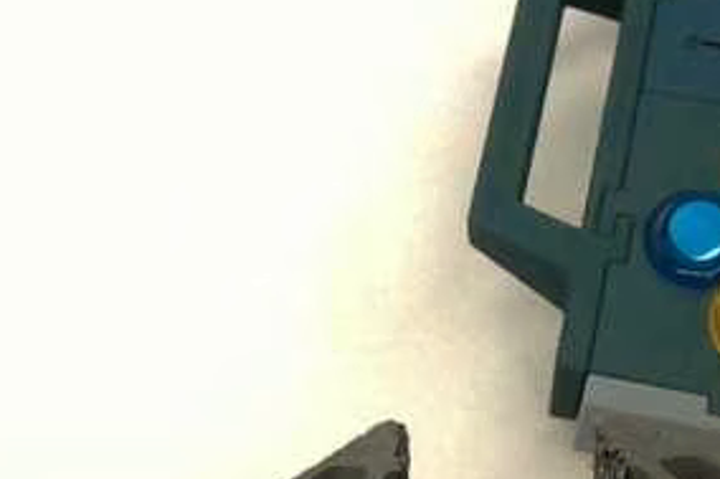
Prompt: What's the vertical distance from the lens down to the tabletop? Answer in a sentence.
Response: It's 16.8 inches up.

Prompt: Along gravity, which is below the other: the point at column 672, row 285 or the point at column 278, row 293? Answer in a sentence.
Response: The point at column 278, row 293 is lower.

